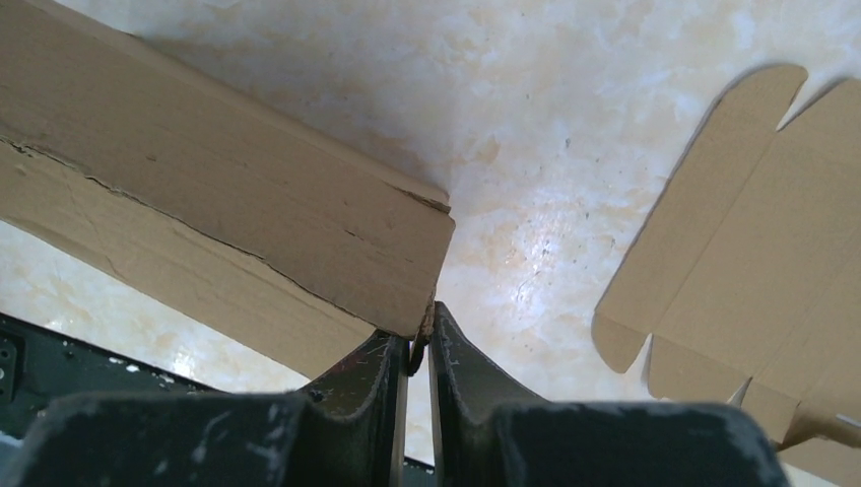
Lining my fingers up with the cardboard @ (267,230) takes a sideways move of 5.3 cm to the left.
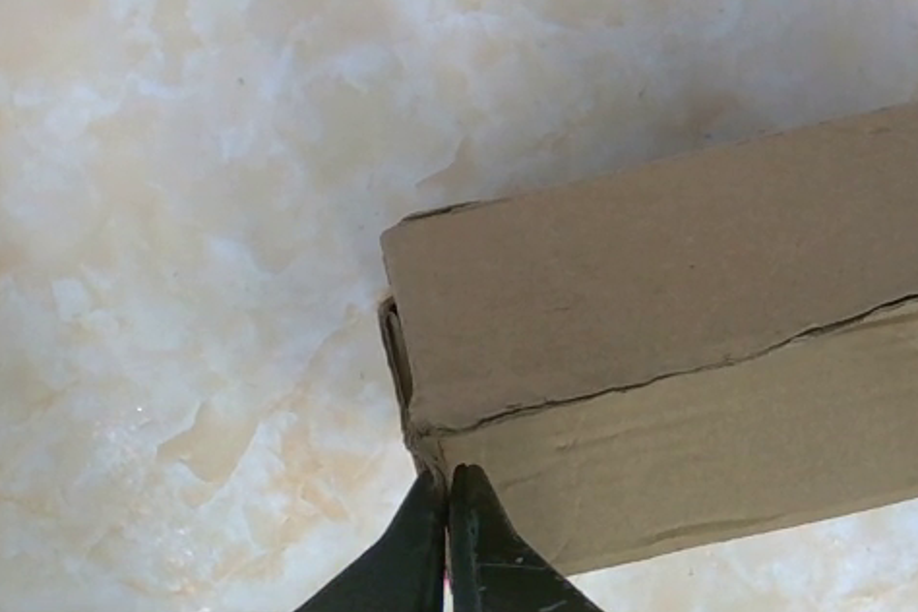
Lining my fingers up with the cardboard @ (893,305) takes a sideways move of 8.5 cm to the right.
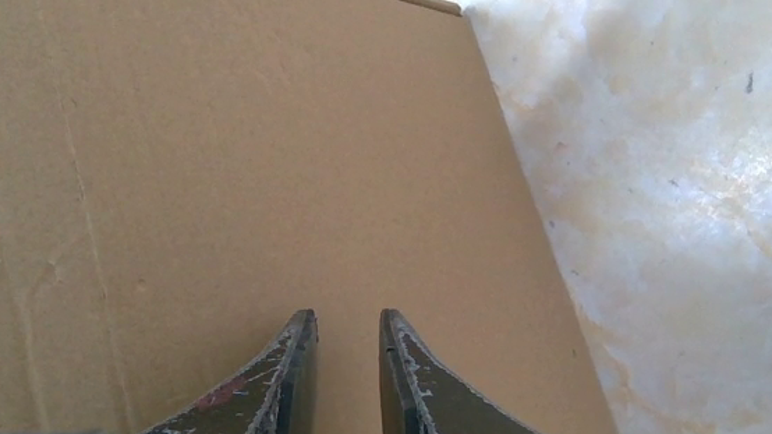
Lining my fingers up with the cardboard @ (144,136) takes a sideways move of 5.1 cm to the left.
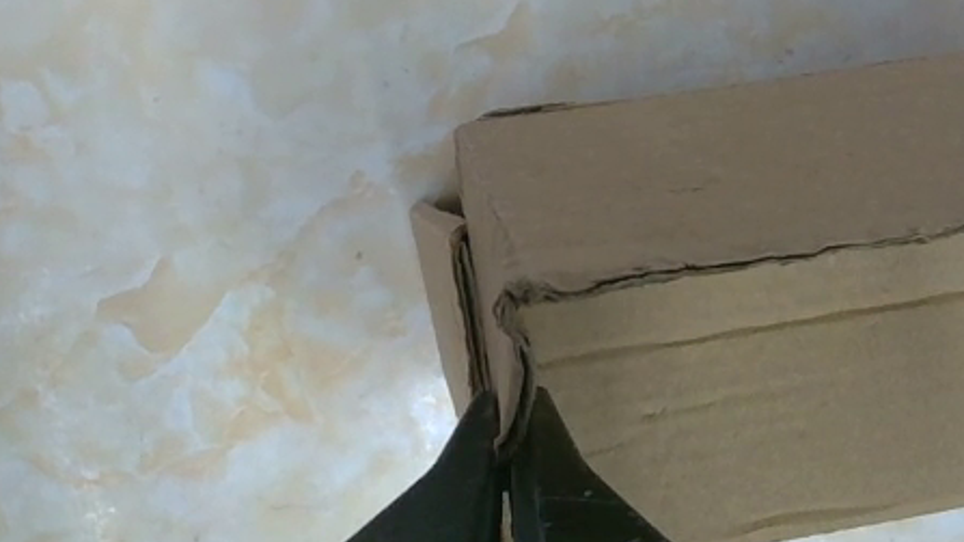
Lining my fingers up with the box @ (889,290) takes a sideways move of 6.2 cm to the right.
